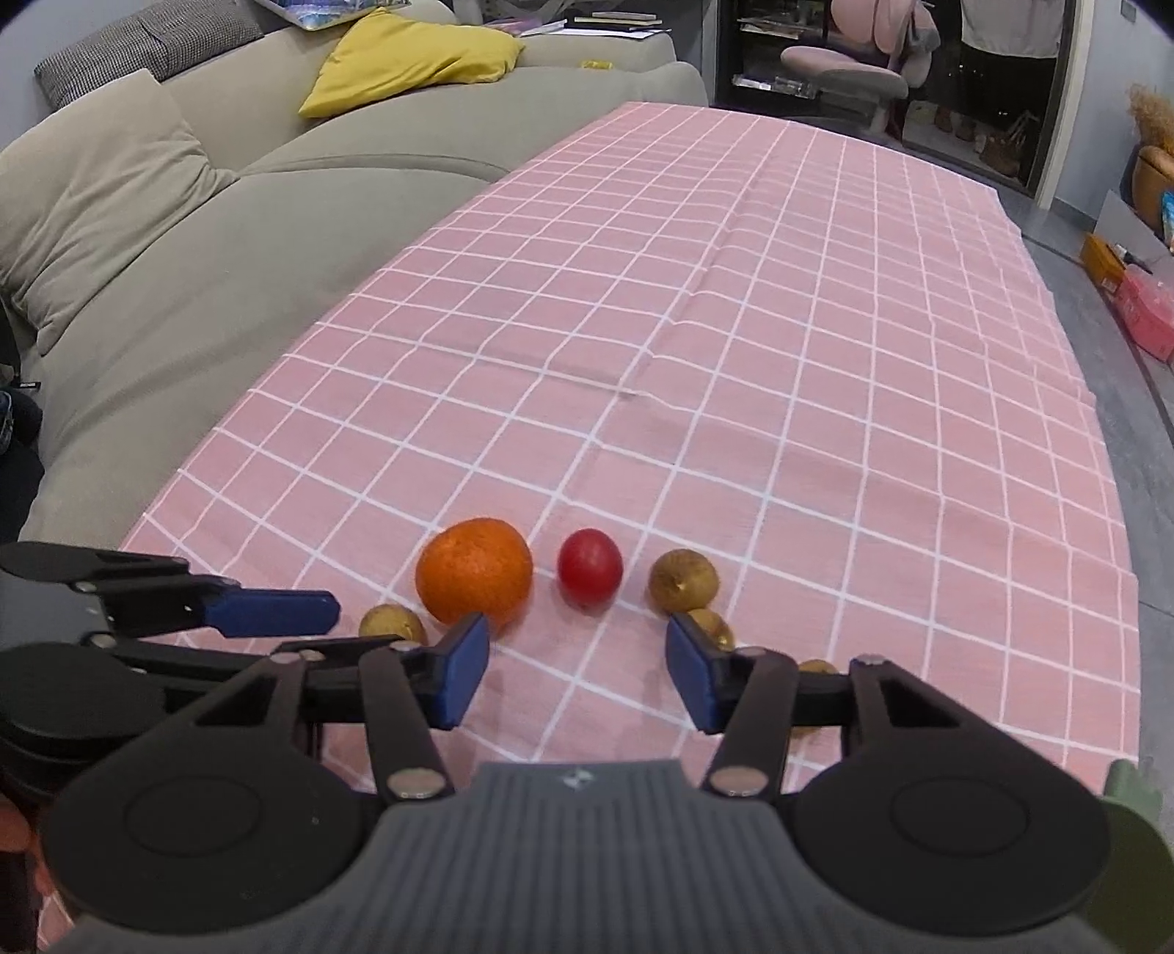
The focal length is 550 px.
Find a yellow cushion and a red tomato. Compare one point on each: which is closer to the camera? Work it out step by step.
Yellow cushion: at (389, 54), depth ≈ 85.6 cm
Red tomato: at (588, 558), depth ≈ 21.5 cm
Depths: 21.5 < 85.6
Closer: red tomato
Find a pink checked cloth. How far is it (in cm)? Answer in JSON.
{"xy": [780, 349], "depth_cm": 32.2}
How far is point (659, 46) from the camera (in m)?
1.070
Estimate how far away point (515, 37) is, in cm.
109.9
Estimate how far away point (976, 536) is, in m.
0.232
